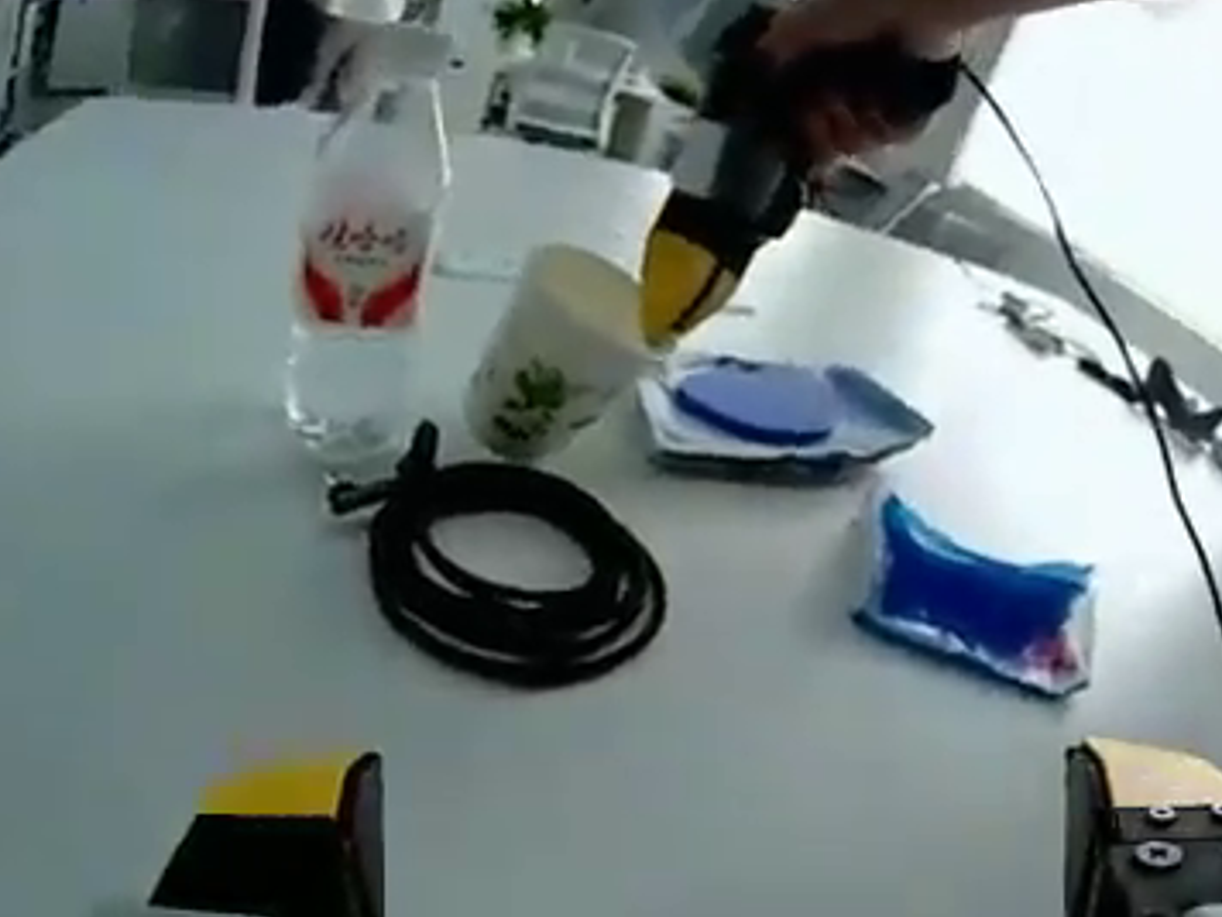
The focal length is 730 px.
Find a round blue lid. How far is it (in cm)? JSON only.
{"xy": [743, 396], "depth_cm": 44.4}
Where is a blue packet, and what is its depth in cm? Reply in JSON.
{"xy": [942, 599], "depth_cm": 33.1}
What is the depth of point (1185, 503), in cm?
69.7
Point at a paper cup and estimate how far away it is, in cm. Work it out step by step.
Location: (568, 352)
Edge pixels: (496, 331), (624, 390)
Apparent size = sqrt((624 - 496)^2 + (390 - 331)^2) = 141 px
Physical size ≈ 6.2 cm
Distance = focal length * physical size / apparent size = 730 * 6.2 / 141 = 32.1 cm
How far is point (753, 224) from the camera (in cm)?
33.1
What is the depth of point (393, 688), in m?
0.203
